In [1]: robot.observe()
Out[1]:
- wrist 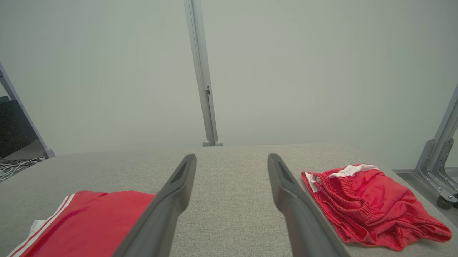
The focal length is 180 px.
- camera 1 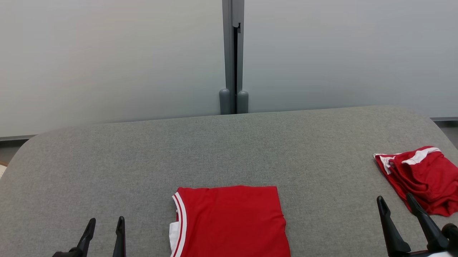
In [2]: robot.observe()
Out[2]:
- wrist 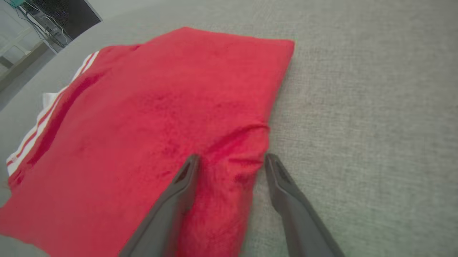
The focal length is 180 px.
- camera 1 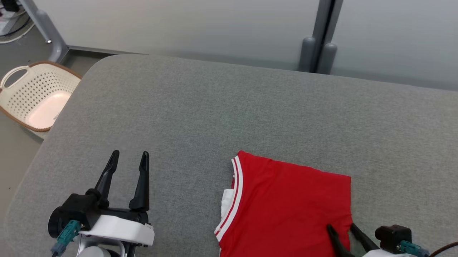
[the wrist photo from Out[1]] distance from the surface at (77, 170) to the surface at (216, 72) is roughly 57.6 centimetres
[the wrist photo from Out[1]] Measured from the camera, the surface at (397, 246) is 22.5 centimetres away.
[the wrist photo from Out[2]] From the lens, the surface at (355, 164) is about 9.3 centimetres away.
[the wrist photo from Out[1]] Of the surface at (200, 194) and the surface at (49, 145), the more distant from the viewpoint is the surface at (49, 145).
